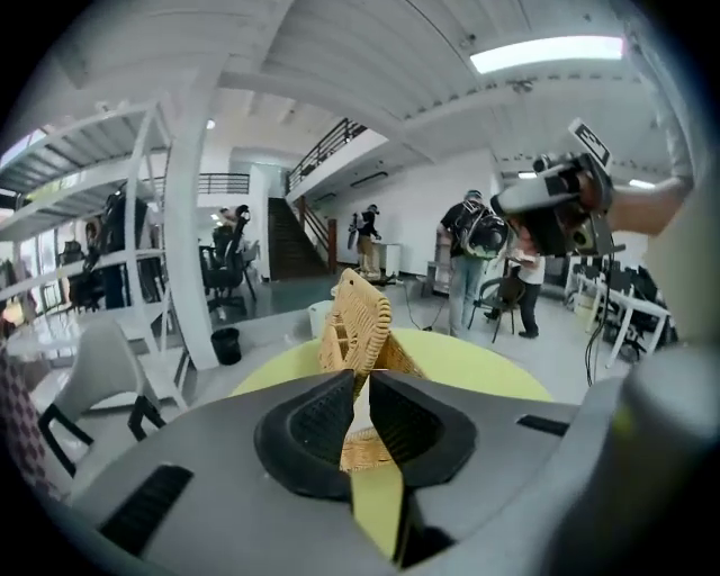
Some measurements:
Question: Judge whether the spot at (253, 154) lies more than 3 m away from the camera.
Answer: Yes.

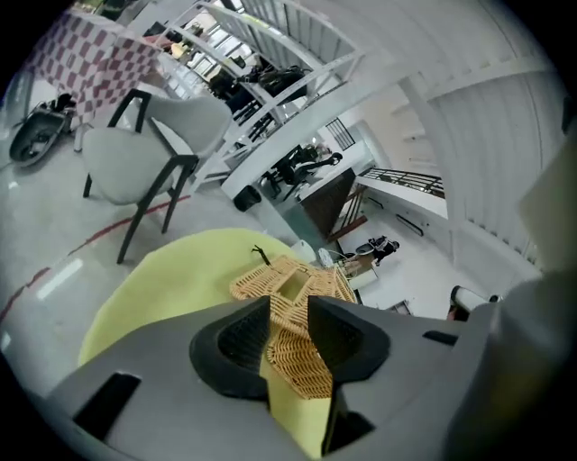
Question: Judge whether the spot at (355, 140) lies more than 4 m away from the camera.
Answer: Yes.

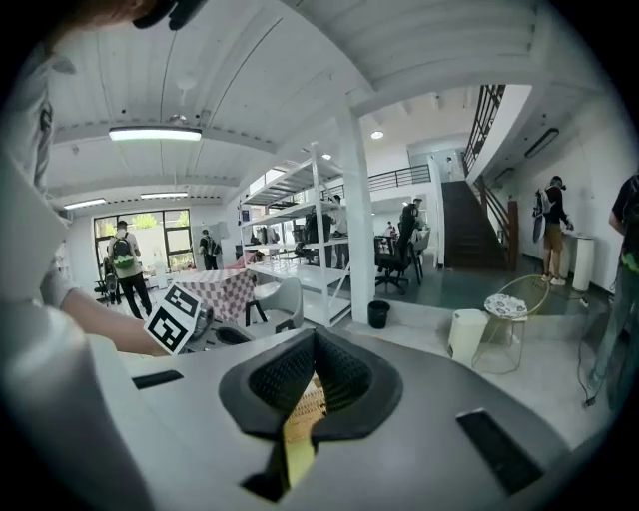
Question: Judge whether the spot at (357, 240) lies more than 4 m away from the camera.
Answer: No.

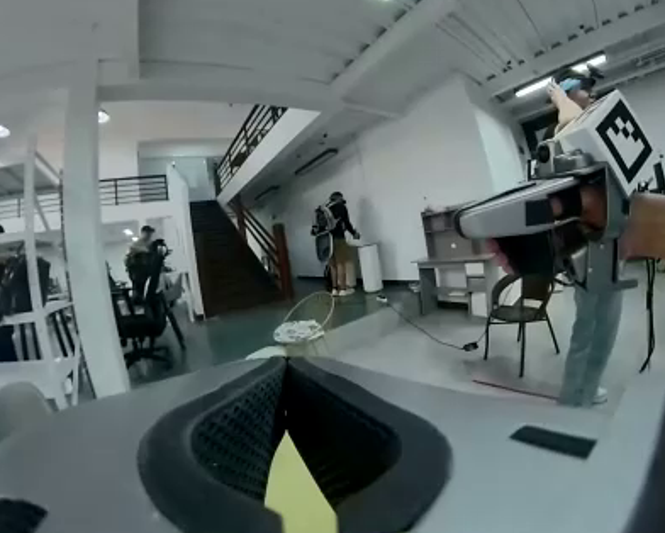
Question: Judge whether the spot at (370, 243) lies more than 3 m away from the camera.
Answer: Yes.

